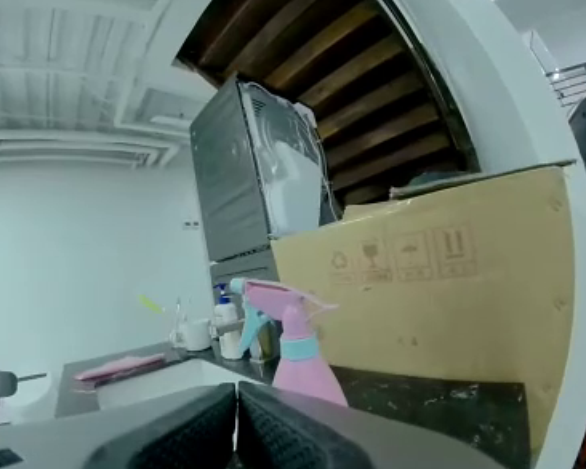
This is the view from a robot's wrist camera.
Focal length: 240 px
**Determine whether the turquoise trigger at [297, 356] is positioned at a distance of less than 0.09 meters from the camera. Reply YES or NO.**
NO

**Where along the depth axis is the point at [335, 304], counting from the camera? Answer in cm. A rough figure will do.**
Looks like 45 centimeters.

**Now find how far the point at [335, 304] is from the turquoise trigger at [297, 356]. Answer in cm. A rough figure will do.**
Looks like 28 centimeters.

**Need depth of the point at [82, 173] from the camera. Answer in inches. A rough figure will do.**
About 74 inches.

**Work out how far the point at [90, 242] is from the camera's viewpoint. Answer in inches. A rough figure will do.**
Close to 72 inches.

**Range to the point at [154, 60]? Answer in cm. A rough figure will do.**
It's about 136 centimeters away.

